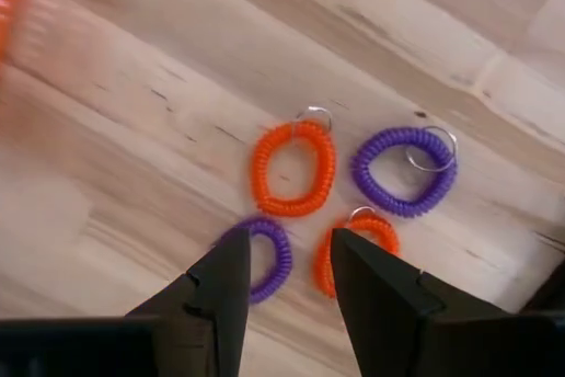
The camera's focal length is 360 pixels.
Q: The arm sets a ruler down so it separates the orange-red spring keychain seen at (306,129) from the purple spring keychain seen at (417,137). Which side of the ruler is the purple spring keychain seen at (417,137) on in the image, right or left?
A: Right.
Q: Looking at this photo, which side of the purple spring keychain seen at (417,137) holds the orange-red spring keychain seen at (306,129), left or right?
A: Left.
